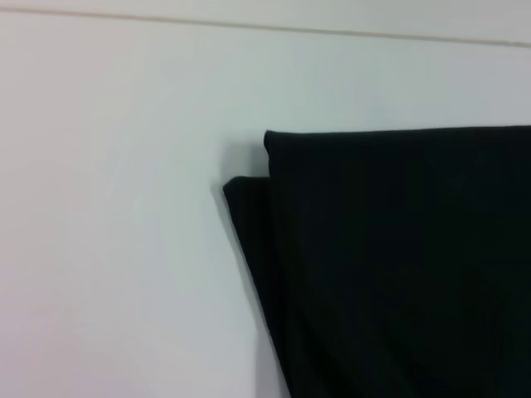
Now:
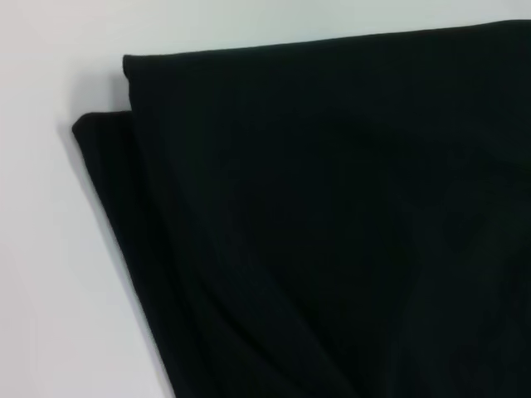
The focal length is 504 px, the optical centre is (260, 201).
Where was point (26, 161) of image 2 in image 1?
[187, 211]
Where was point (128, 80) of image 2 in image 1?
[267, 152]
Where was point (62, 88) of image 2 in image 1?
[214, 154]
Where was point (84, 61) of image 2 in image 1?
[231, 133]
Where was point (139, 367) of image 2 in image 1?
out of view
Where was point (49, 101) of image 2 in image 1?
[204, 164]
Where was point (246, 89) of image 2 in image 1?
[360, 163]
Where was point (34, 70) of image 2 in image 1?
[194, 138]
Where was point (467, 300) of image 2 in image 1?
out of view
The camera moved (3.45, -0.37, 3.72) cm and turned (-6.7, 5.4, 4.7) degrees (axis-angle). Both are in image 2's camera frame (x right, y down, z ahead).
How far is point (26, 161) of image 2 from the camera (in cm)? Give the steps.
Same point in image 1: (187, 211)
Lens distortion: small
With the camera's turn undone = (187, 211) rotated by (6.7, -5.4, -4.7) degrees = (136, 160)
Disparity in x = 136 - 26 = 110 px
Pixels from centre = 136 - 260 = -124 px
Depth = (focal length · move right - pixels from centre · move ahead) / disparity = (504 · 3.45 - (-124) · 3.72) / 110 = (1738.8 - (-461.28)) / 110 = 2200.08 / 110 = 20.0 cm
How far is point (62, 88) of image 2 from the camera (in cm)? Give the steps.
Same point in image 1: (214, 154)
Lens distortion: small
With the camera's turn undone = (214, 154) rotated by (6.7, -5.4, -4.7) degrees = (158, 99)
Disparity in x = 158 - 62 = 96 px
Pixels from centre = 158 - 260 = -102 px
Depth = (focal length · move right - pixels from centre · move ahead) / disparity = (504 · 3.45 - (-102) · 3.72) / 96 = (1738.8 - (-379.44)) / 96 = 2118.24 / 96 = 22.1 cm
